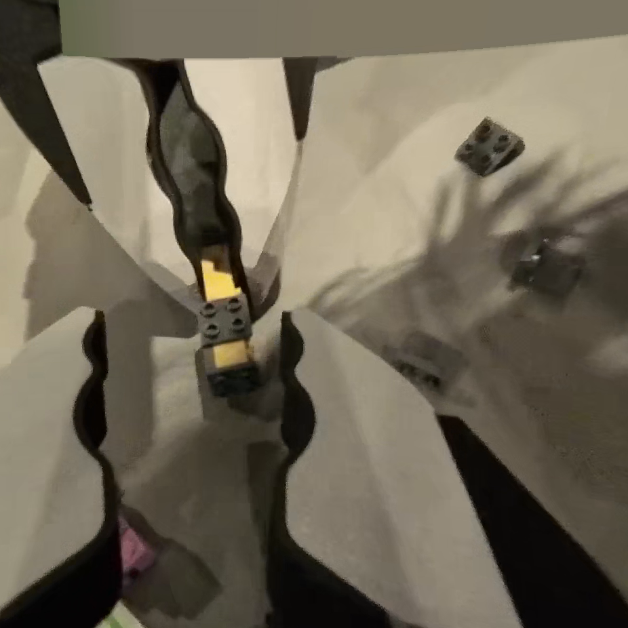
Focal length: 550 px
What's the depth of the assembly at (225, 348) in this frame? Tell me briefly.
In camera coordinates, the assembly at (225, 348) has a depth of 16.6 cm.
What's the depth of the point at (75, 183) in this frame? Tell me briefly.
In camera coordinates, the point at (75, 183) has a depth of 15.7 cm.
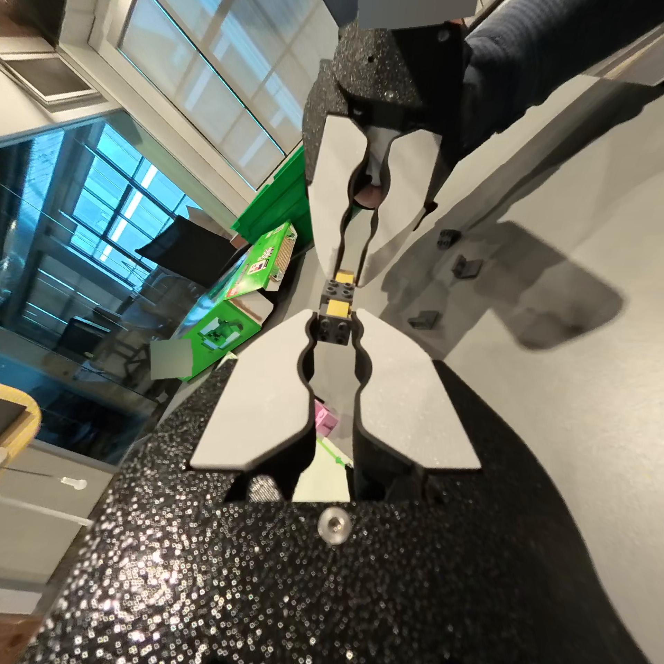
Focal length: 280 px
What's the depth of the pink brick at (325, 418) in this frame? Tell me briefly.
In camera coordinates, the pink brick at (325, 418) has a depth of 20.9 cm.
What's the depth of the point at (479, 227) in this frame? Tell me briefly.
In camera coordinates, the point at (479, 227) has a depth of 23.9 cm.
